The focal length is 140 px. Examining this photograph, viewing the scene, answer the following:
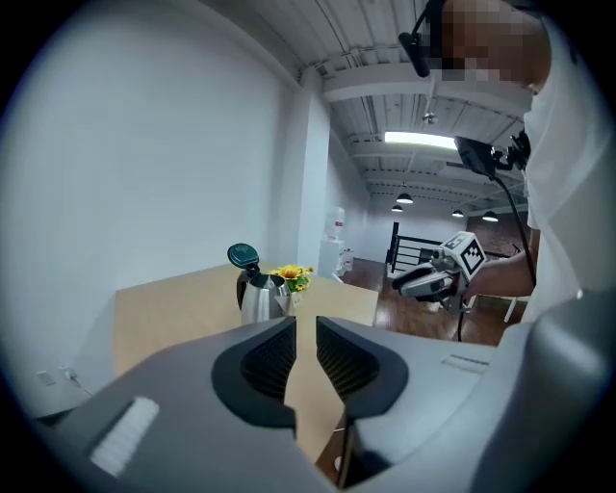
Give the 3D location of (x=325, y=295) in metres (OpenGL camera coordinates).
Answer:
(0.090, -0.250, -0.698)

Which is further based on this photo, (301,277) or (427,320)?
(427,320)

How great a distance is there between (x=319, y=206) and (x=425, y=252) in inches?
181.87

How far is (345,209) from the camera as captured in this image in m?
3.21

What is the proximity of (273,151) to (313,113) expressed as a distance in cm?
62.1

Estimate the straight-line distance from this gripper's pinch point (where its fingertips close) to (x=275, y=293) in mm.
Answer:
241

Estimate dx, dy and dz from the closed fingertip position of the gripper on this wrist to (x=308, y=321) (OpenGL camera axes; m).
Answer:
(-0.005, -0.228, -0.389)

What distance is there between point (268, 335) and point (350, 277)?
118.70 inches

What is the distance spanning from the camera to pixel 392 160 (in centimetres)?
319.6

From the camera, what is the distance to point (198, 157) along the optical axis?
68.0 centimetres

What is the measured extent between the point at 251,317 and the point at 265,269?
68.0cm

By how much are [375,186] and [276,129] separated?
468.9 centimetres

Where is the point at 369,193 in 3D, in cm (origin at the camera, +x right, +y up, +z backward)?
(228.1, 193.9, -498.7)

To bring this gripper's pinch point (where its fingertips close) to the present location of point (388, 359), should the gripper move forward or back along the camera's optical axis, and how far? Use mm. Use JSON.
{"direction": "back", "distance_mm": 64}

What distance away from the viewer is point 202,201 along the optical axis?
77.6 centimetres

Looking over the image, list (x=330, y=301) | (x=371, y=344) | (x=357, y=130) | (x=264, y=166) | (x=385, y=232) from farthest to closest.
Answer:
(x=385, y=232)
(x=357, y=130)
(x=264, y=166)
(x=330, y=301)
(x=371, y=344)

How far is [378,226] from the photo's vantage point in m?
4.94

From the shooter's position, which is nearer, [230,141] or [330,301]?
[330,301]

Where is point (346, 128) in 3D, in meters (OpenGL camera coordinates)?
(0.742, 2.263, -2.318)

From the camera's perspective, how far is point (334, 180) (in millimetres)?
2542

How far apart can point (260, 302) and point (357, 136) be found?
11.192 ft

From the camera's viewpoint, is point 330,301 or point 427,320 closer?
point 330,301

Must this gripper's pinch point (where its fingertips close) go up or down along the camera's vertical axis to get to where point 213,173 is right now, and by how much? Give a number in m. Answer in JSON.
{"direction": "up", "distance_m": 0.519}

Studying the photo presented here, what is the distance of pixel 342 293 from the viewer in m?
0.73

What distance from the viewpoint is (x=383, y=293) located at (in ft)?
7.39

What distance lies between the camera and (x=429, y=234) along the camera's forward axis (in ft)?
13.62

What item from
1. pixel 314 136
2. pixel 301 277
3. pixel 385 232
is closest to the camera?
pixel 301 277
